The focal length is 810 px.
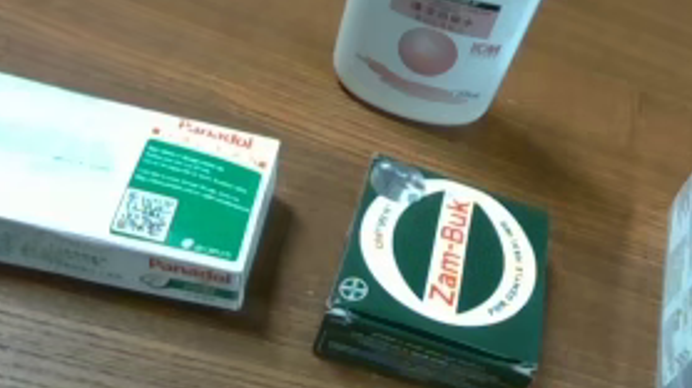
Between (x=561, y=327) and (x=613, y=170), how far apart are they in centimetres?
8.5

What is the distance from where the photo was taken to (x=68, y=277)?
239 mm

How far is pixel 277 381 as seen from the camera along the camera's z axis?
0.23 metres

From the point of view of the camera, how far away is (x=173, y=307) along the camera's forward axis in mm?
244

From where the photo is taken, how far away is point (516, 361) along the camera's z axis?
0.22 metres

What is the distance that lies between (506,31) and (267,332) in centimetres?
12.7

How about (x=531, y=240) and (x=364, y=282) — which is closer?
(x=364, y=282)

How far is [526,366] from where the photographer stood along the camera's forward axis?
0.22 meters

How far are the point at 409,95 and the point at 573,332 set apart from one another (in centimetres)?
10.4

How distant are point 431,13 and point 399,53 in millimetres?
22

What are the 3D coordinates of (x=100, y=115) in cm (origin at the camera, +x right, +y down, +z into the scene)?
(-6.8, -2.2, 24.6)

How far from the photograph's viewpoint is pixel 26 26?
30.4cm

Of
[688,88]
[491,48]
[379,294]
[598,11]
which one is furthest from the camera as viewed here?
[598,11]

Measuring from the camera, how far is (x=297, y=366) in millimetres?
239

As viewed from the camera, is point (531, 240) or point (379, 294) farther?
point (531, 240)

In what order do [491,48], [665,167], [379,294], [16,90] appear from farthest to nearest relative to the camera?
[665,167] > [491,48] > [16,90] > [379,294]

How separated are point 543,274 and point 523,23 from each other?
0.295 feet

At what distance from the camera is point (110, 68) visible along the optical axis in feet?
0.98

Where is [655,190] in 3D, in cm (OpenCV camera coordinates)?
(12.7, -0.2, 31.5)

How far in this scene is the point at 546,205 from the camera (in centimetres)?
29.8

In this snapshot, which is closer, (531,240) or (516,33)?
(531,240)

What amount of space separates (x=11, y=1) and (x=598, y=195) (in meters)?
0.23

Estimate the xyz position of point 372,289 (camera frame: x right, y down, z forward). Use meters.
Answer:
(0.008, 0.027, 0.227)
